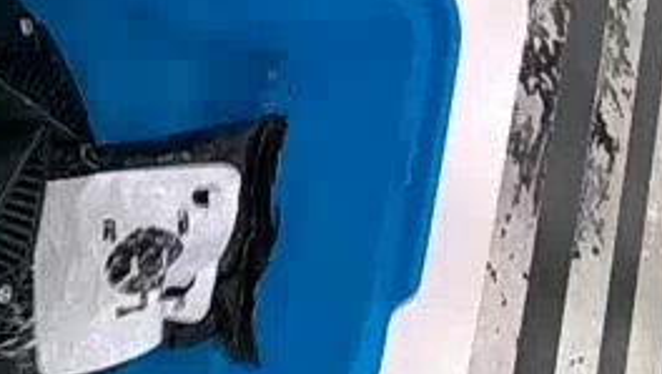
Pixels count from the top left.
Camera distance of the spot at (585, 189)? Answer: 2287 millimetres
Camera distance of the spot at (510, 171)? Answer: 1876 millimetres
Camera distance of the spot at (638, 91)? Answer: 2581 millimetres
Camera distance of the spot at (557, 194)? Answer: 2125 millimetres
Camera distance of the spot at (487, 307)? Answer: 1851 millimetres
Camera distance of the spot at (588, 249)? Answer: 2341 millimetres
